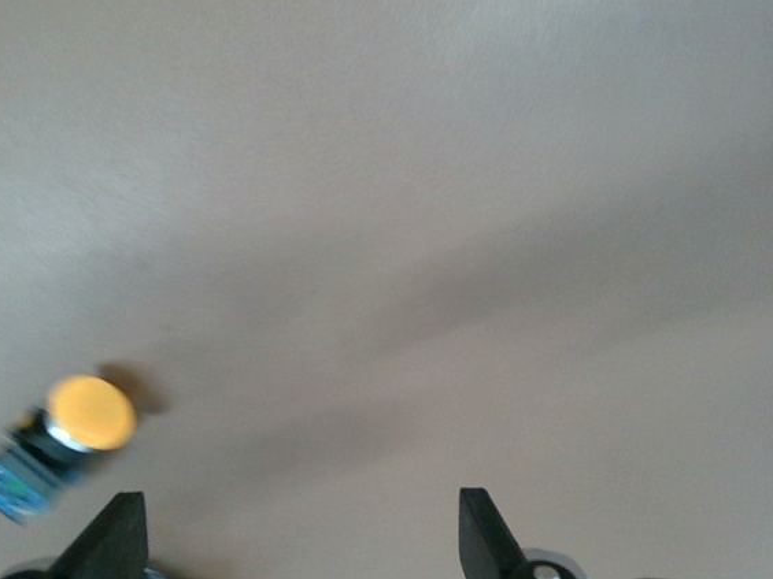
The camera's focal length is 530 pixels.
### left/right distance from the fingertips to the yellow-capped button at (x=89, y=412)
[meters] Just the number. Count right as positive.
-0.105

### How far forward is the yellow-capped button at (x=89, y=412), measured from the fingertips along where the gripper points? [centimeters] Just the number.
8.2

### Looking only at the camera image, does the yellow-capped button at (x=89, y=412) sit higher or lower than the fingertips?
higher

